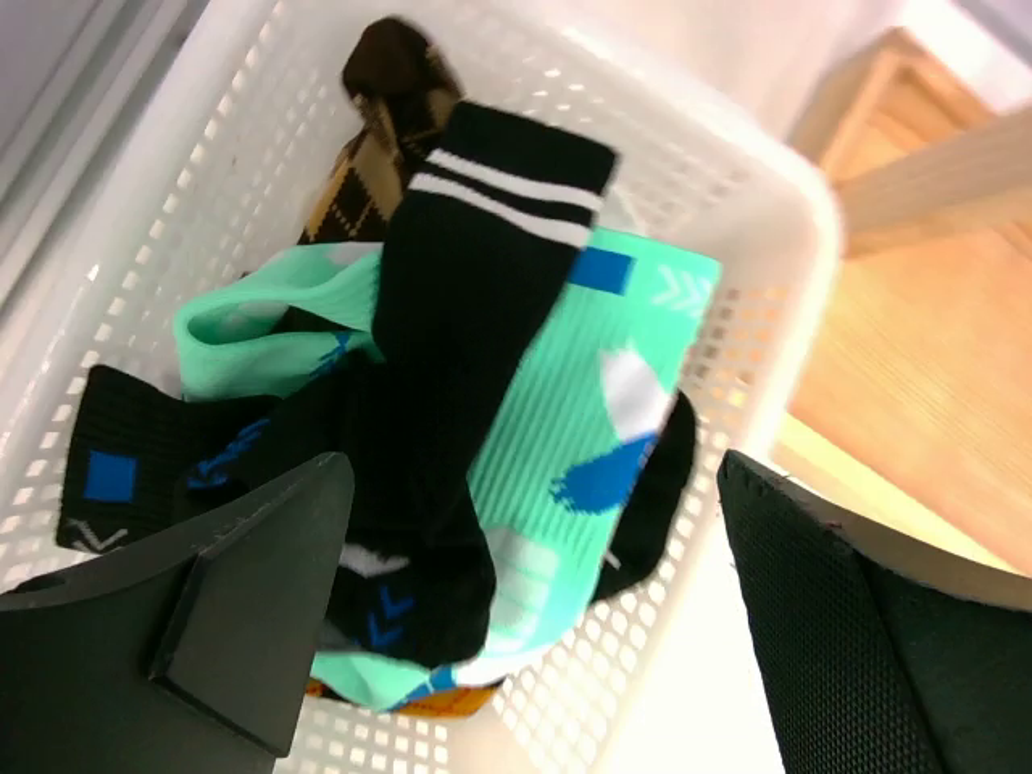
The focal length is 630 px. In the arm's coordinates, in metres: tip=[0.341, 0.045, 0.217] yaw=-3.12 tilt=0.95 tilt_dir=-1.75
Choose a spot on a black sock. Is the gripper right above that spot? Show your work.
Black sock: pixel (636, 549)
Going straight down, the gripper lands at: (472, 452)
Offset right in the image ≈ 0.078 m
Offset up in the image ≈ -0.045 m
Image right, in the arm's axes = (cos(yaw), sin(yaw)) = (cos(-3.12), sin(-3.12)) = (-1.000, -0.022)
Image up, in the arm's axes = (-sin(yaw), cos(yaw)) = (0.022, -1.000)
Move = offset right × image right + offset up × image up = 0.078 × (-1.000, -0.022) + (-0.045) × (0.022, -1.000) = (-0.079, 0.043) m
New position = tip + move = (0.341, 0.045) + (-0.079, 0.043) = (0.262, 0.088) m
Length of the move = √((-0.079)² + 0.043²) = 0.090 m
Lined up (within 0.02 m)? 0.090 ≥ 0.02, so no
